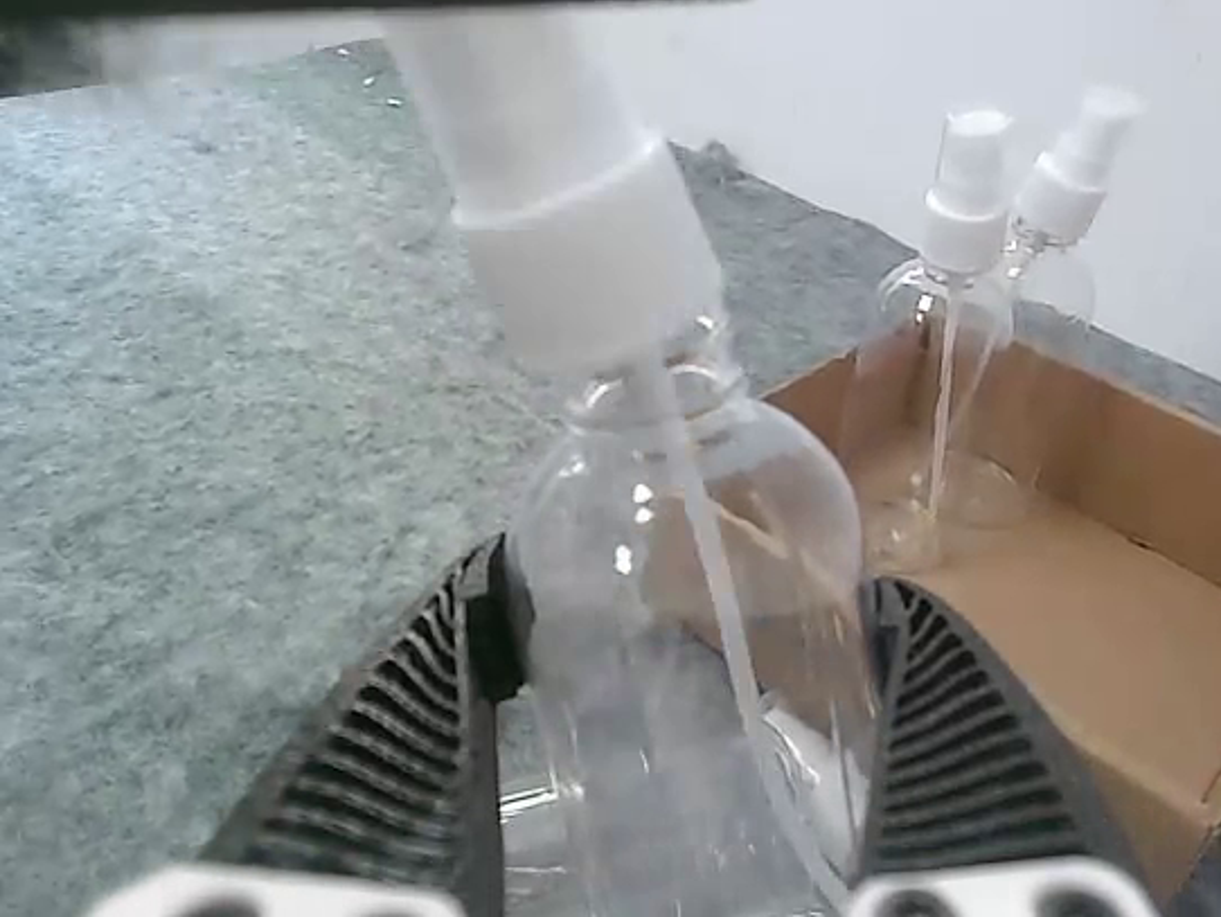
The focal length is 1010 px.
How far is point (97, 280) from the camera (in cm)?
41.8
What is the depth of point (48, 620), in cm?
27.3
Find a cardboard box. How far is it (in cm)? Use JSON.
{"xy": [1163, 595], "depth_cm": 33.7}
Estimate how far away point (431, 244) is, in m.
0.489
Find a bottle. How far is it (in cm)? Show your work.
Location: (942, 309)
Endpoints: (871, 333), (997, 348)
Apparent size = sqrt((997 - 871)^2 + (348 - 333)^2) = 127 px
True size ≈ 3.7 cm
Distance = focal length * true size / apparent size = 1010 * 3.7 / 127 = 29.4 cm
